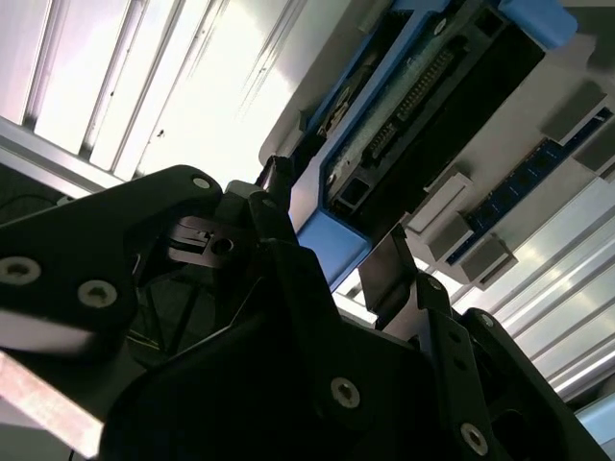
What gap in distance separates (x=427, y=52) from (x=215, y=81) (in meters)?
0.176

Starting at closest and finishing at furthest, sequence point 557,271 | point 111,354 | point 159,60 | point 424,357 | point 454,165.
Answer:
point 111,354 < point 424,357 < point 159,60 < point 454,165 < point 557,271

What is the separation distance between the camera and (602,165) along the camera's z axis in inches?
9.49

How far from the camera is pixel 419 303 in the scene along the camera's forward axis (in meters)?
0.108

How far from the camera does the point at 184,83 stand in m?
0.250

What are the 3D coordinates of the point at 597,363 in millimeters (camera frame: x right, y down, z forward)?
(293, 136, 379)

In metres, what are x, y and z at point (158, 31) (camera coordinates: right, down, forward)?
(-0.091, -0.122, 0.234)

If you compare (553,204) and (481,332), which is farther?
(553,204)

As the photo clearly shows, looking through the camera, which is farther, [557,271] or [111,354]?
[557,271]

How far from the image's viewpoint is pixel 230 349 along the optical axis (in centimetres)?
7.1

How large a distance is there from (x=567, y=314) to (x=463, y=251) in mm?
159

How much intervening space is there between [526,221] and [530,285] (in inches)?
2.92

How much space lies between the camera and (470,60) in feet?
0.318

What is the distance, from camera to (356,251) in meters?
0.123

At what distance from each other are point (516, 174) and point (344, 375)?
0.250m

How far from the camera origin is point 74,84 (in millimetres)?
250

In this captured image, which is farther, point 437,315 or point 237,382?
point 437,315

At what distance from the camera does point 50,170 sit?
0.923ft

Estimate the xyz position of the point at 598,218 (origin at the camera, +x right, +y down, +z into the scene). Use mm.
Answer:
(229, -8, 295)

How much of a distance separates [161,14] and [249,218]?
191 mm

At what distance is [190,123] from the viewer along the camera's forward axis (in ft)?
0.865

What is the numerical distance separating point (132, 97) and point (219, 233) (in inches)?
7.93

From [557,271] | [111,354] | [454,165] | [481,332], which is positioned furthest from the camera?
[557,271]
